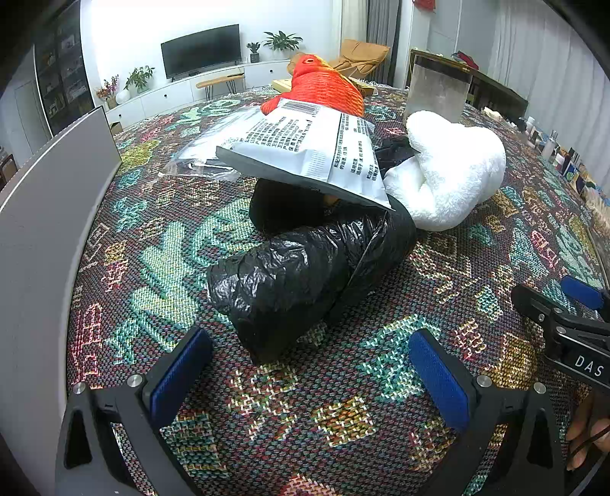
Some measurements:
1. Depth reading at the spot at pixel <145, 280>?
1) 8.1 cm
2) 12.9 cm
2
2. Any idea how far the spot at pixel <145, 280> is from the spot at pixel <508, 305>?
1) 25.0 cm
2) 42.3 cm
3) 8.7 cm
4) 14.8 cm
1
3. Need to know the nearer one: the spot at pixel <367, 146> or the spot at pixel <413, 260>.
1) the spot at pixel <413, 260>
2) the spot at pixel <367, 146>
2
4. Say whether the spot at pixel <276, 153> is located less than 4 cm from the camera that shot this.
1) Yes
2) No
2
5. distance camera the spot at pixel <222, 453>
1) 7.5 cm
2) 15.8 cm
1
